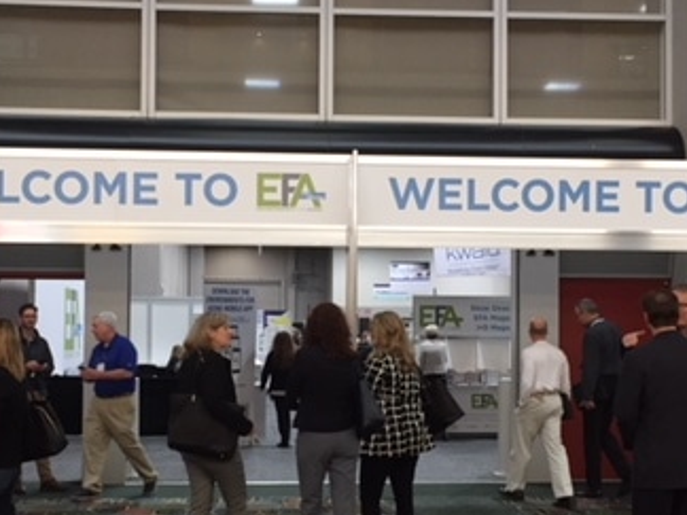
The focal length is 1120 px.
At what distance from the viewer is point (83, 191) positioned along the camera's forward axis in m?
7.53

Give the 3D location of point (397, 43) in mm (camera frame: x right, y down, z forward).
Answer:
(501, -1989, 10482)

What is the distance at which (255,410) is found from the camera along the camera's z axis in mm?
12875

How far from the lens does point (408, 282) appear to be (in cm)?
1906

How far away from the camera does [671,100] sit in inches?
415

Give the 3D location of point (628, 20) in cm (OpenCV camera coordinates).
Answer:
(266, -222, 1060)

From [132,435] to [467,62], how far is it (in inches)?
181

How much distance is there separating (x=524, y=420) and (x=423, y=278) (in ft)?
33.0

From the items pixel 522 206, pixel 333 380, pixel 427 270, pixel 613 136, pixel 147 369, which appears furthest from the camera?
pixel 427 270

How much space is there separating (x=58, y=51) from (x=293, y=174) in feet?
11.8

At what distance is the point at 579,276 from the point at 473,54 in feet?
7.52

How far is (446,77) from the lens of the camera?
1048 cm

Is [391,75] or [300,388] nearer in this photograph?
[300,388]

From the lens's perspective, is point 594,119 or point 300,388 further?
point 594,119

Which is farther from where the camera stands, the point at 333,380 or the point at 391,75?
the point at 391,75

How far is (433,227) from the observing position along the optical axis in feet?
25.4

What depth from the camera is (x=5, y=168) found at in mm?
7476

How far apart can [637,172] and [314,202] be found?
2275 mm

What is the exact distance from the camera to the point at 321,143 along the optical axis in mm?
9667

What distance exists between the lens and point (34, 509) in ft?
27.1

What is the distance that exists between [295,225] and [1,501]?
3.35m

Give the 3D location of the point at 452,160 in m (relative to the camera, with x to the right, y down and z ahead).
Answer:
(0.75, -0.67, 7.72)

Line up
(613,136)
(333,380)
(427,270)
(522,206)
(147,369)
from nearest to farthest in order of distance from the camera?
(333,380)
(522,206)
(613,136)
(147,369)
(427,270)
